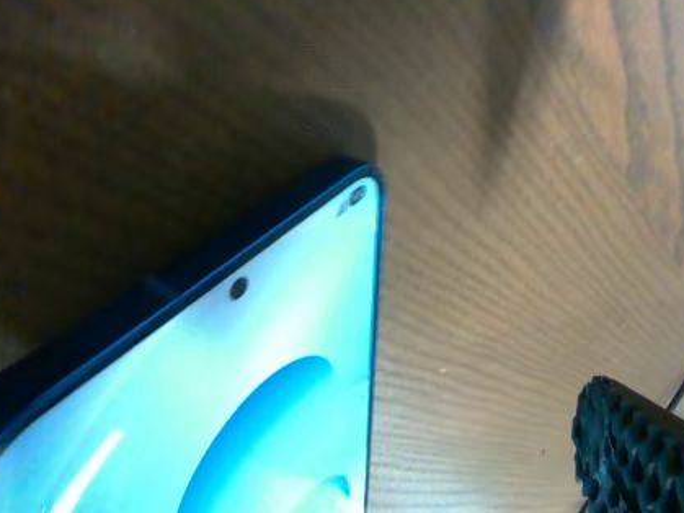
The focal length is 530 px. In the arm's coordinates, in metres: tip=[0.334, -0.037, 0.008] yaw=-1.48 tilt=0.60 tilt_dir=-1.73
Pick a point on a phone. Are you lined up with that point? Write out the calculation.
Phone: pixel (190, 407)
Spot straight below the gripper: (306, 361)
Gap right in the picture ≈ -0.023 m
Gap up in the picture ≈ 0.008 m (measured in the arm's xy plane; from this camera angle, the point appears below the landing spot)
Picture right, in the arm's axes = (cos(yaw), sin(yaw)) = (cos(-1.48), sin(-1.48)) = (0.091, -0.996)
Picture up, in the arm's axes = (-sin(yaw), cos(yaw)) = (0.996, 0.091)
Move = gap right × picture right + gap up × picture up = -0.023 × (0.091, -0.996) + 0.008 × (0.996, 0.091) = (0.006, 0.024) m
Goal = tip + move = (0.334, -0.037) + (0.006, 0.024) = (0.340, -0.013) m
Distance to move = √(0.006² + 0.024²) = 0.025 m
Lined up (within 0.02 m)? 0.025 ≥ 0.02, so no
